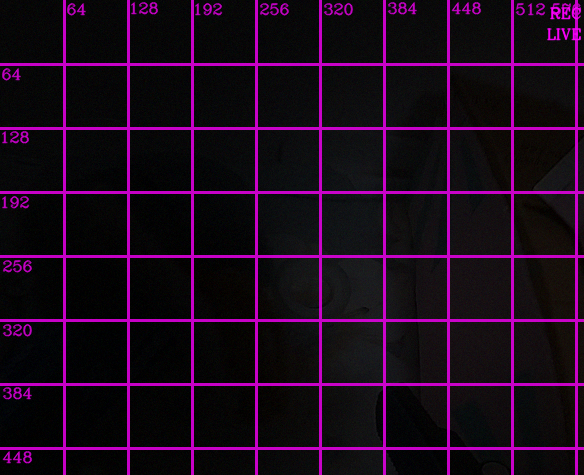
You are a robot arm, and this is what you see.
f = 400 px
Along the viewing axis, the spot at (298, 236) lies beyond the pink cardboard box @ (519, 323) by 11.2 cm.
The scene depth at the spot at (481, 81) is 19.4 cm.
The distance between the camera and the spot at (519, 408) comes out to 11.6 cm.
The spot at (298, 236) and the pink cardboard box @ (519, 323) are 14.1 cm apart.
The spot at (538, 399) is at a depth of 10.8 cm.
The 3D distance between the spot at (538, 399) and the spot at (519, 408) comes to 1.1 cm.
